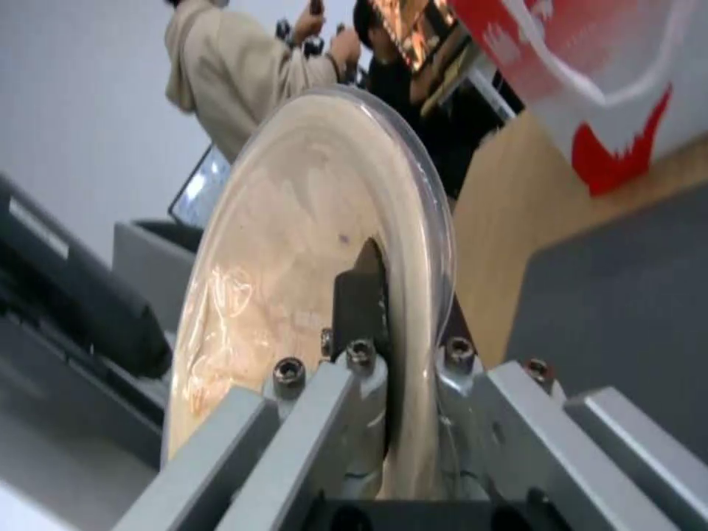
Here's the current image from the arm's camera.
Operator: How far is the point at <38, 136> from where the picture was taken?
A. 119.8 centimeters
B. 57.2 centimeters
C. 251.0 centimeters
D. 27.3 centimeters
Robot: C. 251.0 centimeters
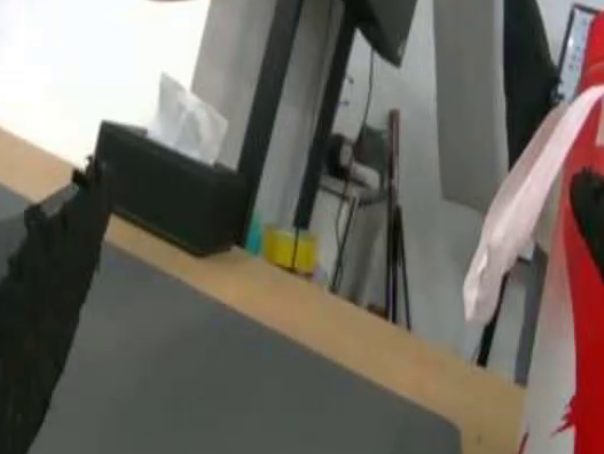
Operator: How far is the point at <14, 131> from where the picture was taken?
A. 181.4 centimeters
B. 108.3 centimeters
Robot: B. 108.3 centimeters
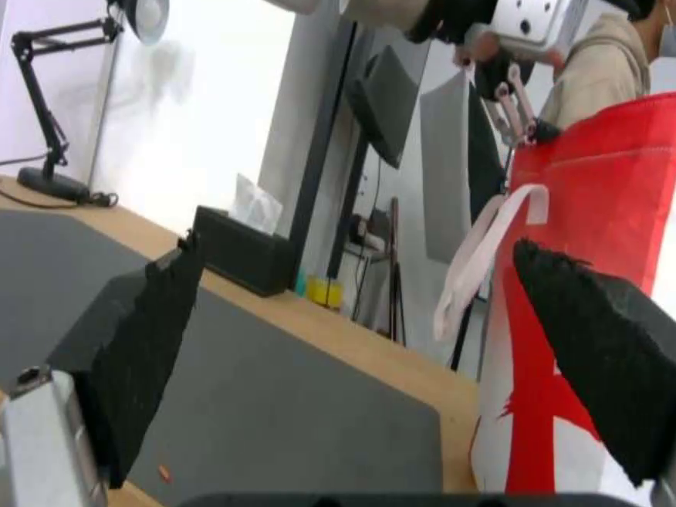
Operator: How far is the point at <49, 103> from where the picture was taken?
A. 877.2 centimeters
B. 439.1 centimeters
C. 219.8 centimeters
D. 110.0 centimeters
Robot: D. 110.0 centimeters
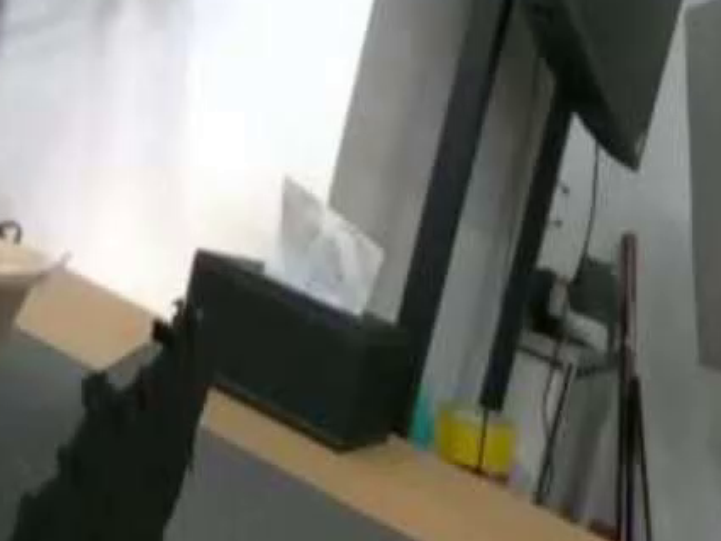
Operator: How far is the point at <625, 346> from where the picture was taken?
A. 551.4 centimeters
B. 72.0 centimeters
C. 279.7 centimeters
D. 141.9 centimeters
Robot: C. 279.7 centimeters
